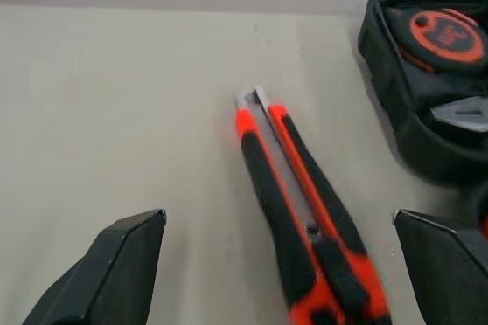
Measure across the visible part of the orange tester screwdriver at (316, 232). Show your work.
Physical size ≈ 3.4 cm
Edges: (275, 244), (352, 222)
Size in pixels = √((352 - 275)² + (244 - 222)²) = 80 px
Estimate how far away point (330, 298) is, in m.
0.13
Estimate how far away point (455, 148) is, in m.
0.16
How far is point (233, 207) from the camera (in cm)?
15.8
